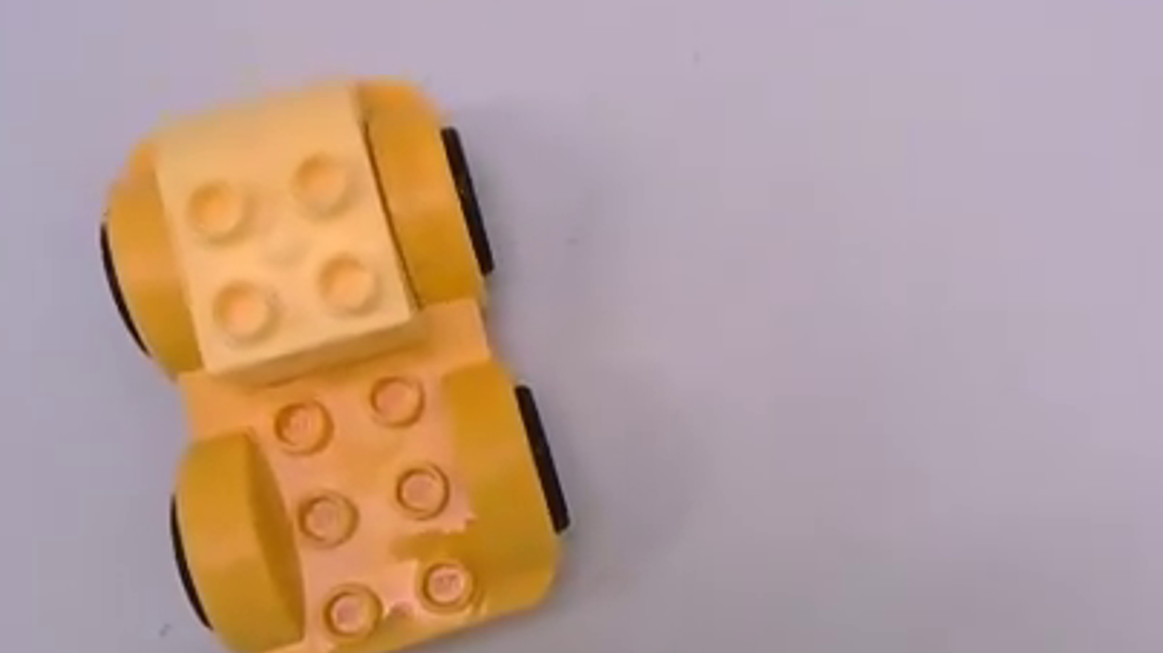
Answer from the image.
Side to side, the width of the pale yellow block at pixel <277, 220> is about 0.031 m.
